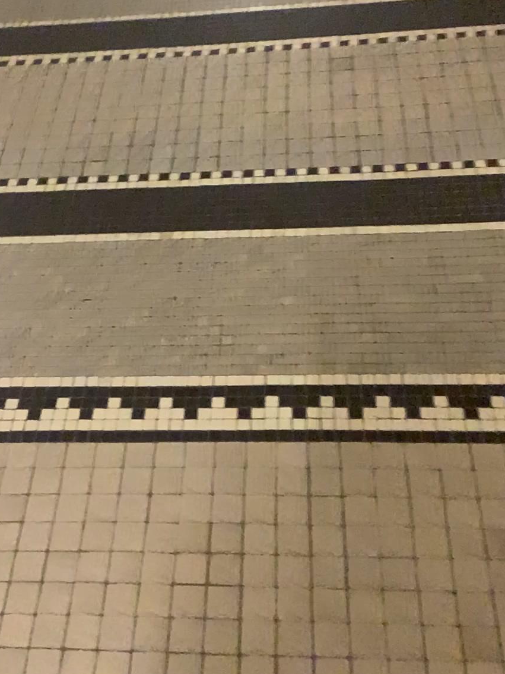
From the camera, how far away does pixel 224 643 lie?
3.91 feet

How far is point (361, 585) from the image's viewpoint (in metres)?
1.23

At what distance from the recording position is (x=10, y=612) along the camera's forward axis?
48.5 inches

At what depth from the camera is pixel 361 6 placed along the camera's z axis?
211 centimetres

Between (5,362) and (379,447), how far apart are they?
1.95 ft

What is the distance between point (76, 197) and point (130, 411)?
0.52m

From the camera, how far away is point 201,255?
1.63m

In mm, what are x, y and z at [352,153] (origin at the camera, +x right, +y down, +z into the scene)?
(190, -347, 1783)

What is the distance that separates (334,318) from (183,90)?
0.70 metres

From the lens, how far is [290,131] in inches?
72.2

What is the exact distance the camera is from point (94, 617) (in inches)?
48.1

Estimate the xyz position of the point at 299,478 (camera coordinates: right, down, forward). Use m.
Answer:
(0.06, 0.19, 1.34)

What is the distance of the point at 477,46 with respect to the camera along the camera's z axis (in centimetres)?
196

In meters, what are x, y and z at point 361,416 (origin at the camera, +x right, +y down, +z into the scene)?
(0.16, 0.11, 1.39)

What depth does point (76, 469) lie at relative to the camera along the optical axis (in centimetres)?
137

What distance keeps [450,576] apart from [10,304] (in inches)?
32.3
